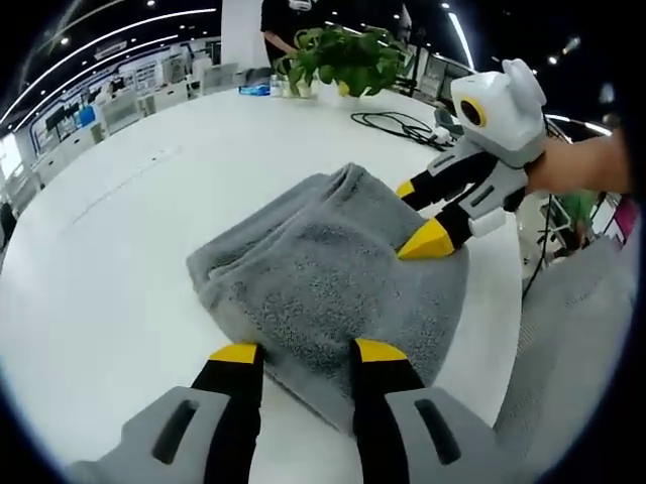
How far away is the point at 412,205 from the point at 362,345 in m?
0.151

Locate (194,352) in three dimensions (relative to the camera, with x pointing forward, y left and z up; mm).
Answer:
(119, 85, -75)

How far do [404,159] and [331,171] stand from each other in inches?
6.50

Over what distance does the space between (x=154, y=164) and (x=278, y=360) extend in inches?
14.84

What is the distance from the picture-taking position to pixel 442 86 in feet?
13.389

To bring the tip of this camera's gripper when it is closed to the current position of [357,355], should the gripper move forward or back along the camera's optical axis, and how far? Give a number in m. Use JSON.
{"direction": "back", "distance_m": 0.032}

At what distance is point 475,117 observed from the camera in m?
0.107

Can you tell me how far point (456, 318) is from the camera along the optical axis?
12.4cm

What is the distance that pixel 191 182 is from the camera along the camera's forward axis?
0.245 m

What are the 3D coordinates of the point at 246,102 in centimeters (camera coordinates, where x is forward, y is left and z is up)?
(55.9, 22.5, 47.0)

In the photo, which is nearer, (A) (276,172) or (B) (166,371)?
(B) (166,371)

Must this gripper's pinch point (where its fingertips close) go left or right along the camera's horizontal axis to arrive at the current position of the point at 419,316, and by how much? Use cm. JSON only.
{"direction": "right", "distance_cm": 7.1}

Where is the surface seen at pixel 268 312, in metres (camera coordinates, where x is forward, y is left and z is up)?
(0.116, 0.027, -0.038)

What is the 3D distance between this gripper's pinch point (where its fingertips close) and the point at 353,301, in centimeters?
3.1

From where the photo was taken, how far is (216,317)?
0.418ft

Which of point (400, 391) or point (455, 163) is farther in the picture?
point (455, 163)

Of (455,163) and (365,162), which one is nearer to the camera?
(455,163)

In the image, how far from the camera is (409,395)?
0.057m

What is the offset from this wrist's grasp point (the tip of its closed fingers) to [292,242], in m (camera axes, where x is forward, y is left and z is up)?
(0.025, 0.014, 0.053)

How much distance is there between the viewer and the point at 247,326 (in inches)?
4.37

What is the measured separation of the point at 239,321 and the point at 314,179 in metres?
0.147

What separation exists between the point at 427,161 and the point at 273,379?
433mm

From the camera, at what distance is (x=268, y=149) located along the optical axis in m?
0.312

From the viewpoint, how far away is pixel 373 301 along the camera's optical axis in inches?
5.24

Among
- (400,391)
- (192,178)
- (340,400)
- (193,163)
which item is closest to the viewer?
(400,391)

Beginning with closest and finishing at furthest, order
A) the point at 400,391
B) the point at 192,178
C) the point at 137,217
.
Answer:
the point at 400,391, the point at 137,217, the point at 192,178

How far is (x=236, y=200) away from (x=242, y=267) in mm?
120
